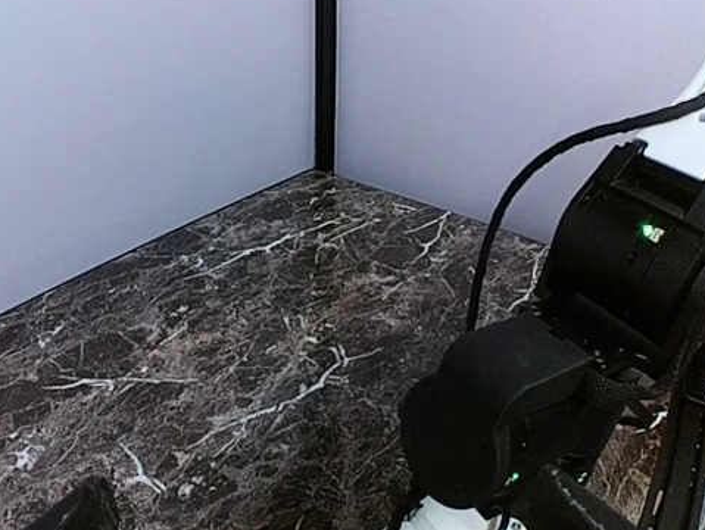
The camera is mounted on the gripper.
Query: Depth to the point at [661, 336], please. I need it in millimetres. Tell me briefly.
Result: It's about 186 millimetres away.
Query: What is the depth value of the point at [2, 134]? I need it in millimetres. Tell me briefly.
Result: Approximately 497 millimetres.
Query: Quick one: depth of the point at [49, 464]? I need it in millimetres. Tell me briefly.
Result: 371 millimetres from the camera.
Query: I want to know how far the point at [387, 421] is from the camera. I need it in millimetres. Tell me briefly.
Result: Estimated at 452 millimetres.
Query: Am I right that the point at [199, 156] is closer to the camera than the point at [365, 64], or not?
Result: Yes.
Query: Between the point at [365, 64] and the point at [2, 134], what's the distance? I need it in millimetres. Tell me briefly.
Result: roughly 651 millimetres
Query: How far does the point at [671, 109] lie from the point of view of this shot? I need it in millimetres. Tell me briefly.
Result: Roughly 214 millimetres from the viewpoint.
